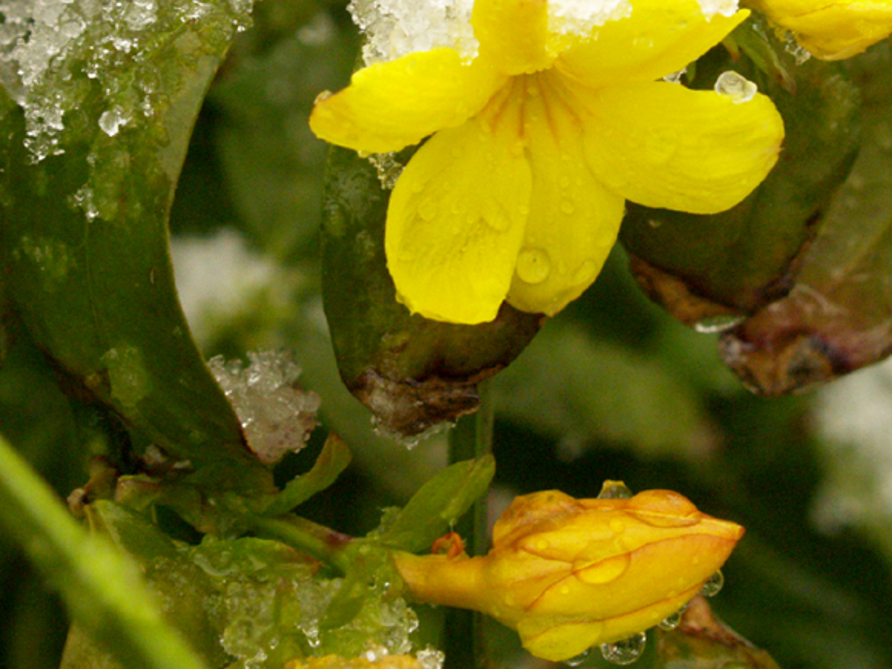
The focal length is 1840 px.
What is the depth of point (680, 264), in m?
0.112
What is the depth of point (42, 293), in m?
0.105
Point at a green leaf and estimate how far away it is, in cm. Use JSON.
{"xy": [123, 217], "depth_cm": 10.3}
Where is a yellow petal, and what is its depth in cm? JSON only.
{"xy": [559, 206], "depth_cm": 10.4}
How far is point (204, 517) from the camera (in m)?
0.106
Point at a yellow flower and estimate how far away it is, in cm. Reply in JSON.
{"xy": [545, 146], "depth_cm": 10.5}
